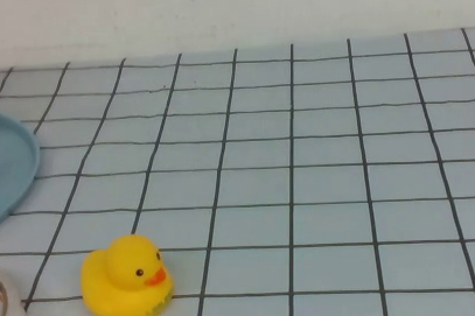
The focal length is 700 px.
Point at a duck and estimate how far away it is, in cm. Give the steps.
Position in the image: (125, 278)
Edge pixels: (84, 302), (163, 264)
Apparent size = √((163 - 84)² + (302 - 264)²) = 88 px
Physical size ≈ 4.2 cm
Depth = focal length · physical size / apparent size = 700 · 4.2 / 88 = 33.4 cm
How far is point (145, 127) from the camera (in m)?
0.477
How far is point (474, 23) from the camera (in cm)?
56.3
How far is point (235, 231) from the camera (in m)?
0.392
